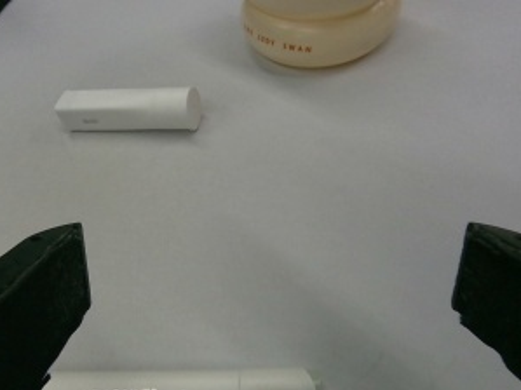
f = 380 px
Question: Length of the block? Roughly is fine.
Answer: approximately 4in

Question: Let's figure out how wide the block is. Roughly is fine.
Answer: approximately 1in

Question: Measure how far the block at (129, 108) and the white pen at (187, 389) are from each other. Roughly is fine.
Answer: approximately 6in

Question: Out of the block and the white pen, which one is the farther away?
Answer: the block

